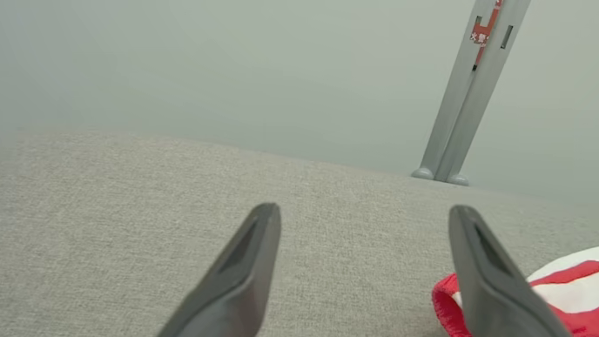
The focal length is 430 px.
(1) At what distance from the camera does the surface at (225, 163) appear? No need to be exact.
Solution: 16 inches
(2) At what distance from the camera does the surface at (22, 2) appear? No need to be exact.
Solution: 26 inches
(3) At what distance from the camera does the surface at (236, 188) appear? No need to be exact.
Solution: 14 inches
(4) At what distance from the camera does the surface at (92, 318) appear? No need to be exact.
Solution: 9 inches
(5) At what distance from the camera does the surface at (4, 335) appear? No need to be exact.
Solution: 8 inches
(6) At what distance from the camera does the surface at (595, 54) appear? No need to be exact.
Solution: 25 inches
